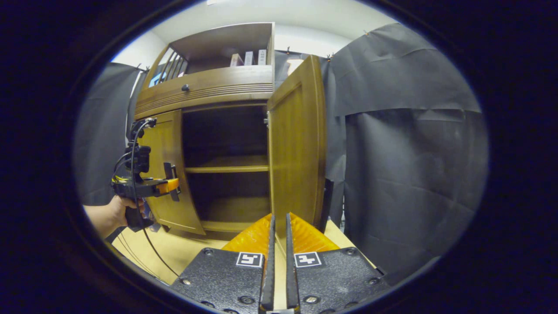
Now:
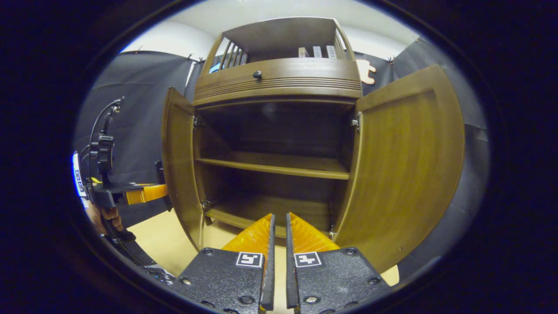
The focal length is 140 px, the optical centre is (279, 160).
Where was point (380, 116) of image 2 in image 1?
[278, 113]
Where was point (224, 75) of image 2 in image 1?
[160, 89]
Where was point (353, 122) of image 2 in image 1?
[265, 120]
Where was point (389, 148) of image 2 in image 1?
[284, 140]
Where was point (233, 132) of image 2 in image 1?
hidden
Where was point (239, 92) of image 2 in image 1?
[171, 104]
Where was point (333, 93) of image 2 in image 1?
[246, 98]
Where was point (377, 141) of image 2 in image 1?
[278, 135]
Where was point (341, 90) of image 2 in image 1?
[253, 95]
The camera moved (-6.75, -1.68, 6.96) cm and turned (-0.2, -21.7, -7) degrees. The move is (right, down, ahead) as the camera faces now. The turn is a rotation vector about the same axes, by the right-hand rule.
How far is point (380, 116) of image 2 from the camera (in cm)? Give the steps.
In image 1: (278, 113)
Lens distortion: too large to triangulate
Estimated depth ≈ 19.9 cm
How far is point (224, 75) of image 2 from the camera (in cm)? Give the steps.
In image 1: (160, 89)
Lens distortion: too large to triangulate
Estimated depth ≈ 36.9 cm
